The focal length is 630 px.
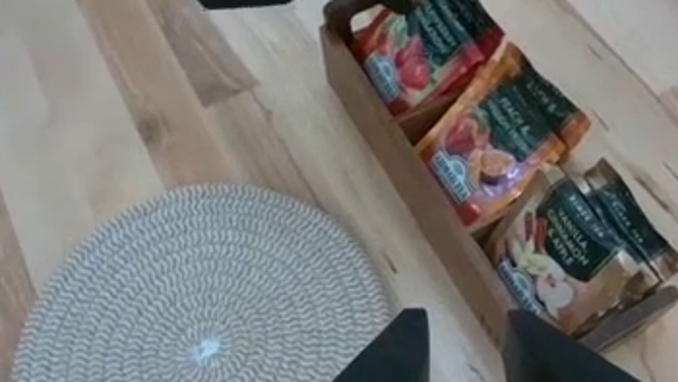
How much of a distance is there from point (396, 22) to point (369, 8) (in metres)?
0.019

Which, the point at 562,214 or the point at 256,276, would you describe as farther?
the point at 256,276

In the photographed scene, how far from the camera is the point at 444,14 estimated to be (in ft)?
1.158

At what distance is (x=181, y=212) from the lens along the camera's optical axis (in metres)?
0.382

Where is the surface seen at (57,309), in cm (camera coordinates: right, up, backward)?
(-15.3, -6.5, -35.8)

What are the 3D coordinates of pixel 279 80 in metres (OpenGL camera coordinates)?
(-0.038, 0.073, -0.430)

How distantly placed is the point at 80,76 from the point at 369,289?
0.820ft

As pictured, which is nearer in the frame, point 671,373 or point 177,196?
point 671,373

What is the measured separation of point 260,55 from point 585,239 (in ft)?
0.868

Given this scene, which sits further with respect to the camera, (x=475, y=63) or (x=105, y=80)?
(x=105, y=80)

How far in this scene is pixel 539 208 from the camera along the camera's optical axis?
28.6cm

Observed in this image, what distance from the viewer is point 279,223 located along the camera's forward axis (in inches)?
14.56

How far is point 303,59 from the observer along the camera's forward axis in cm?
43.7

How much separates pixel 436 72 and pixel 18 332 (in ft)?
0.887

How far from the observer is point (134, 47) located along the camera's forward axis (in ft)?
1.489

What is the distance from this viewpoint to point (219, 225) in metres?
0.373

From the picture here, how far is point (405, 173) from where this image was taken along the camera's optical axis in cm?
35.3

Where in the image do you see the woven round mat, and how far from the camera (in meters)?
(194, 326), 0.343 meters
